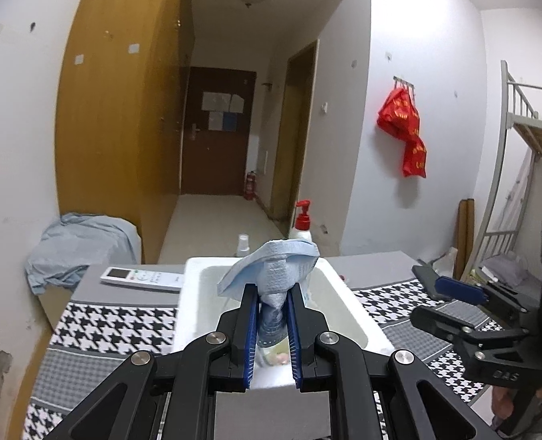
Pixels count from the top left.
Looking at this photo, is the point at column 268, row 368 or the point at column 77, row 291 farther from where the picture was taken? point at column 77, row 291
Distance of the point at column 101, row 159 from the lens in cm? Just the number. 111.9
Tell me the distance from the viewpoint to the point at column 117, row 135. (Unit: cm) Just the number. 110.4
